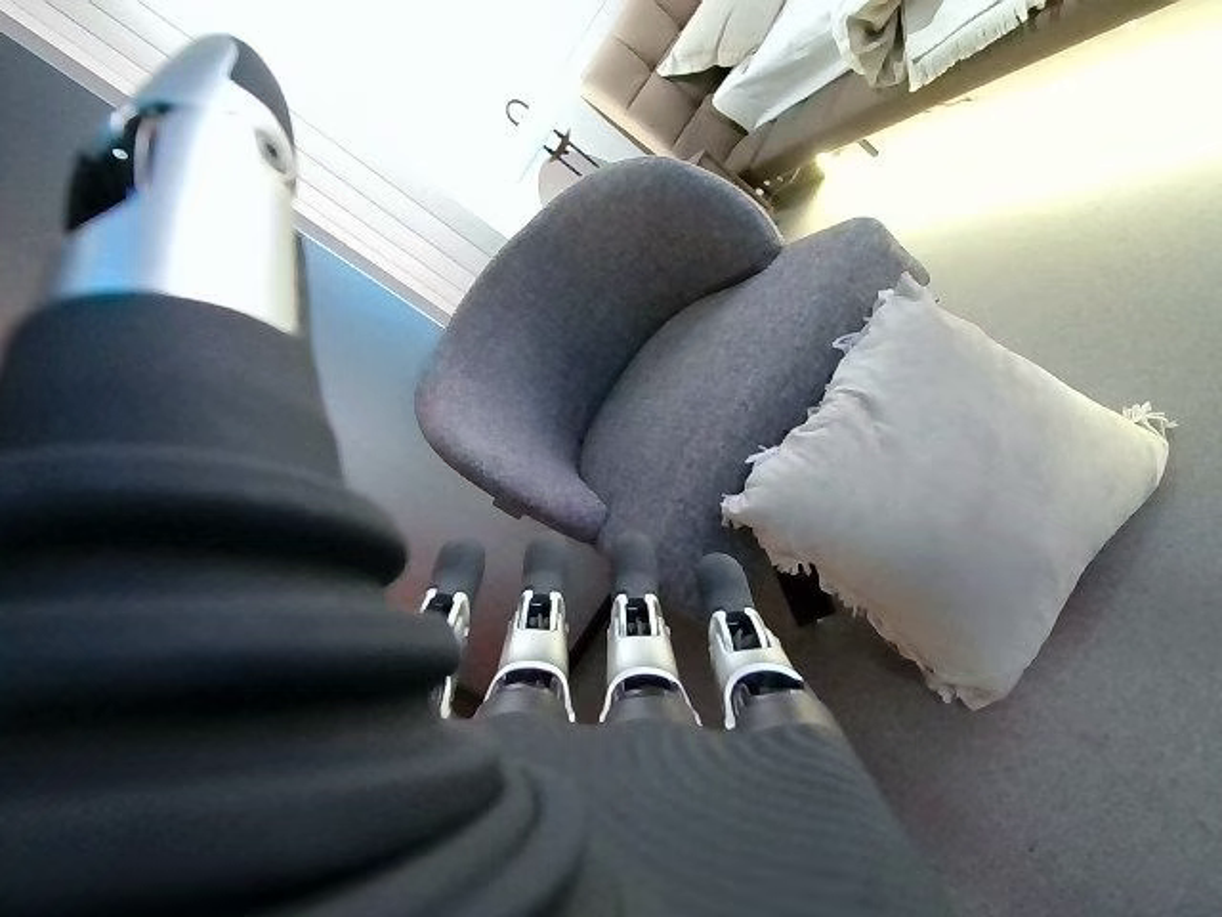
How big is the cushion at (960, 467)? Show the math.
Actual span ~ 34.5 cm
Edges: (857, 609), (1035, 365)
Span in the image = sqrt((1035 - 857)**2 + (609 - 365)**2) = 302 px
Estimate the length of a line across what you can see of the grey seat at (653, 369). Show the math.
Actual span ~ 63.6 cm
Edges: (573, 536), (740, 192)
Span in the image = sqrt((740 - 573)**2 + (536 - 192)**2) = 382 px
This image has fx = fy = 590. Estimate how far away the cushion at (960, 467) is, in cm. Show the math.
Distance = focal length * actual span / span in the image = 590 * 34.5 / 302 = 67.4 cm
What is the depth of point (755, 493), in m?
0.747
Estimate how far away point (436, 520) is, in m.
1.430
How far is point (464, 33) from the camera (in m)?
2.114
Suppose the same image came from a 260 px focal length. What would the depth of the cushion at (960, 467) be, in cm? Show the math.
Distance = focal length * actual span / span in the image = 260 * 34.5 / 302 = 29.7 cm
